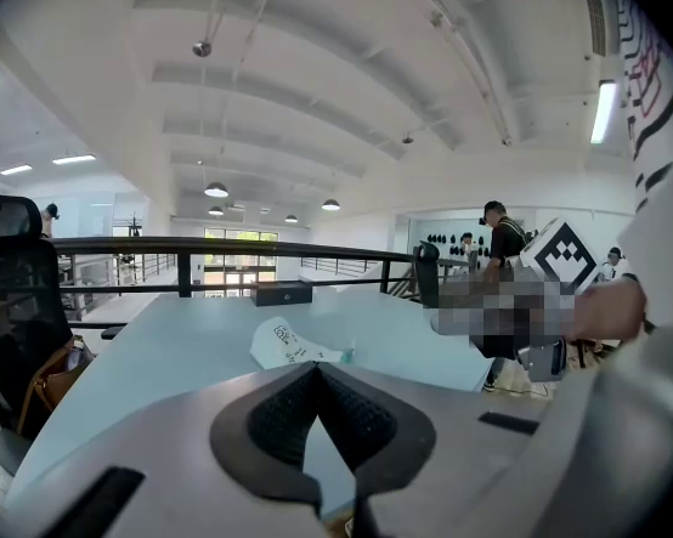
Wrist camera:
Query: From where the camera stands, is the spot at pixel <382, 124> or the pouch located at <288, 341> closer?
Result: pouch located at <288, 341>
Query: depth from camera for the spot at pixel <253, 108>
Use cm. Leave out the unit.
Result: 280.3
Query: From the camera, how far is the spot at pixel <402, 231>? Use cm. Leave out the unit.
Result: 585.3
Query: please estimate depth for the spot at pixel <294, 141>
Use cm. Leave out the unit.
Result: 396.3
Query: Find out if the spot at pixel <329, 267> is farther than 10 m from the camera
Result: no
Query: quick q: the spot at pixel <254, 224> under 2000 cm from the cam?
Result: yes
